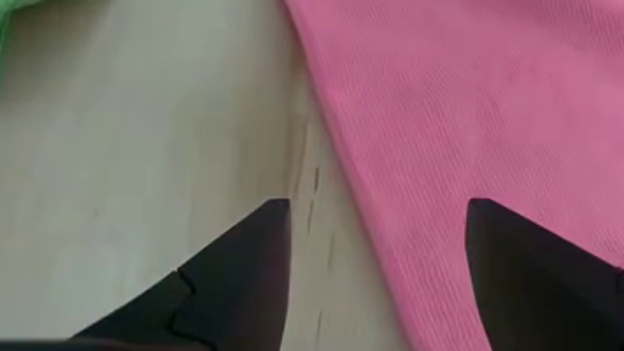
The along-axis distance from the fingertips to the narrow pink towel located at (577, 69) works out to 15.9 cm.
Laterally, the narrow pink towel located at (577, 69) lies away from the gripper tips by 10.0 cm to the right.
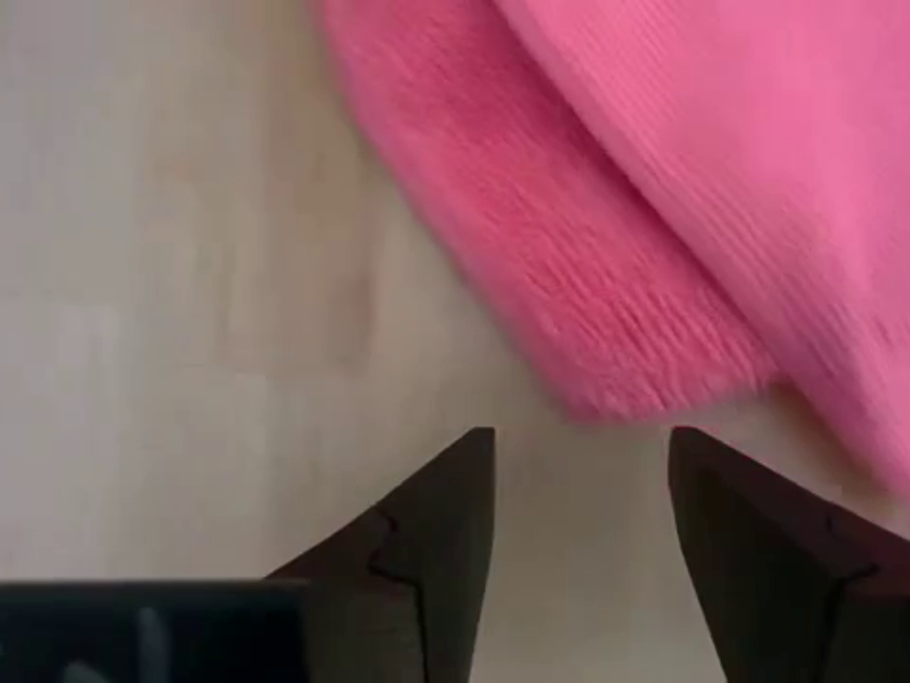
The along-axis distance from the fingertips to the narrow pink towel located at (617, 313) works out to 1.4 cm.
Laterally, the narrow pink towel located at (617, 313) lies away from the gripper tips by 0.4 cm to the right.
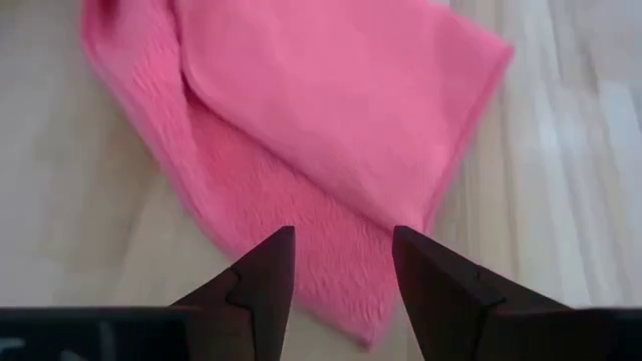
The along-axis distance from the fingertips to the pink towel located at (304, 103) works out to 5.2 cm.
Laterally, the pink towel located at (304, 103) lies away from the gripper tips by 1.8 cm to the left.
